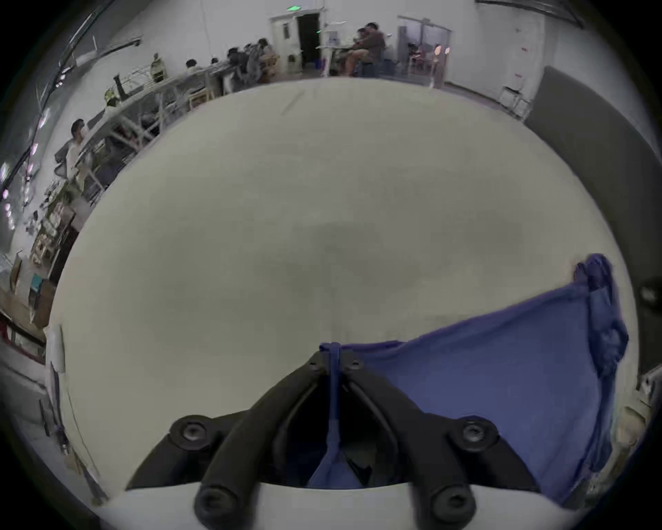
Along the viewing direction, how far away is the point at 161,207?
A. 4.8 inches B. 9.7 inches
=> B
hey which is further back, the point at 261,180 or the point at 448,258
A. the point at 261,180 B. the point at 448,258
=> A
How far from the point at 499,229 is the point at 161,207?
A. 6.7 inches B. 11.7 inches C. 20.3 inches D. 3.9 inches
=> C
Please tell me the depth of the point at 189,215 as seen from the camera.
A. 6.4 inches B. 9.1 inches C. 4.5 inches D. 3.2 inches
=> B
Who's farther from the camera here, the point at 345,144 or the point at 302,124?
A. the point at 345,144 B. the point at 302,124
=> B
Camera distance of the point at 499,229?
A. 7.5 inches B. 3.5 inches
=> A
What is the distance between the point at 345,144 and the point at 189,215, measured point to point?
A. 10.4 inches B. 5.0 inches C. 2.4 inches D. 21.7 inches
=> A
